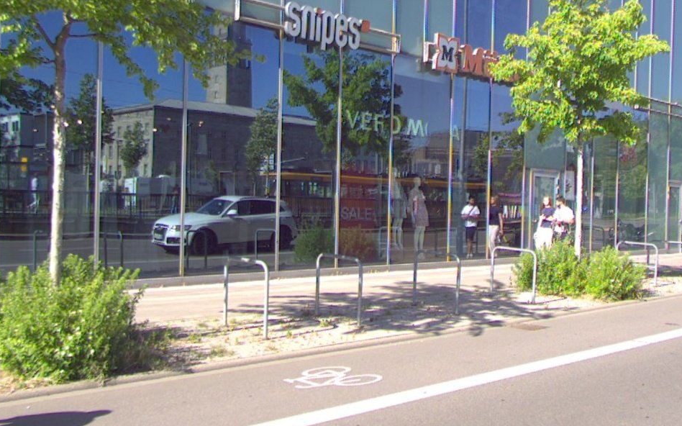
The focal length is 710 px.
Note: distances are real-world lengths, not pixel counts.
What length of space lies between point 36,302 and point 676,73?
2340cm

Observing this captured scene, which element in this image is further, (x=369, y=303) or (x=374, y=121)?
(x=374, y=121)

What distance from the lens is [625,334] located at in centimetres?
913

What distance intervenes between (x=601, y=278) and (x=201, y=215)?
11.5m

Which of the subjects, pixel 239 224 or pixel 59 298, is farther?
pixel 239 224

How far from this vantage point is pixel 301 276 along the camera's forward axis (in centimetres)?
1333

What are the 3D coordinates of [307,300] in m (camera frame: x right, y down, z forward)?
(-0.51, 1.27, 10.80)

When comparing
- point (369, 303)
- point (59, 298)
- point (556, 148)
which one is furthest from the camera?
point (556, 148)

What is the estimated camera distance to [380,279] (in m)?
13.4

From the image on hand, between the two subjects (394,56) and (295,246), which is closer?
(394,56)

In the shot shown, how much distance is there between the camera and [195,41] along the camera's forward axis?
8.03 meters

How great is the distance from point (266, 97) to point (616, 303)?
28.5m

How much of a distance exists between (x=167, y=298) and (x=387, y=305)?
3.24 metres

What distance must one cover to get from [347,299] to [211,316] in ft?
8.43

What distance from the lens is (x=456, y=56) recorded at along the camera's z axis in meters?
16.1

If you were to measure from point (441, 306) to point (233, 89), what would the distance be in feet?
16.7

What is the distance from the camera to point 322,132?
1845 cm

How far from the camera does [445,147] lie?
16.6 metres

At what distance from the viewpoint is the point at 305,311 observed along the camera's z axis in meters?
9.81

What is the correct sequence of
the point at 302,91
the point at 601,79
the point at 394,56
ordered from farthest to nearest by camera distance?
1. the point at 302,91
2. the point at 394,56
3. the point at 601,79

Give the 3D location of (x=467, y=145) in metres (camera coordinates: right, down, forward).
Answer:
(3.95, -2.02, 22.43)

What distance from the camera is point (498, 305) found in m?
11.2

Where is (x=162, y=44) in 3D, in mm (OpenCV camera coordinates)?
(-2294, -2076, 9083)
